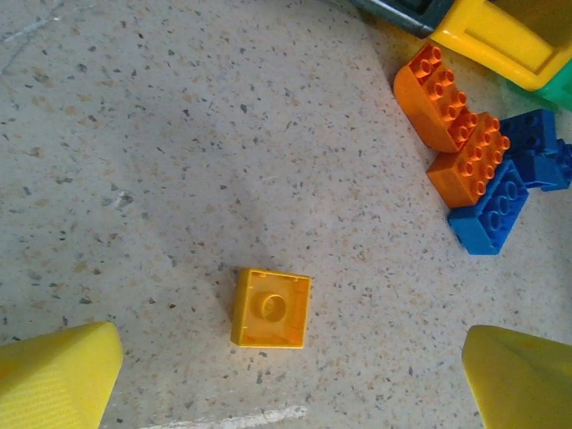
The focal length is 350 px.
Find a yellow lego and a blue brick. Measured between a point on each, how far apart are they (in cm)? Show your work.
Yellow lego: pixel (273, 299), depth: about 15.0 cm
Blue brick: pixel (481, 225), depth: about 21.4 cm
Offset across the image: about 13.0 cm
Depth offset = 21.4 - 15.0 = 6.4 cm
Straight-line distance = sqrt(offset across the image^2 + depth offset^2) = sqrt(13.0^2 + 6.4^2) = 14.5 cm
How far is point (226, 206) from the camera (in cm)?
15.6
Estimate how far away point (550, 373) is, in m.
0.065
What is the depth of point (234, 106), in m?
0.162
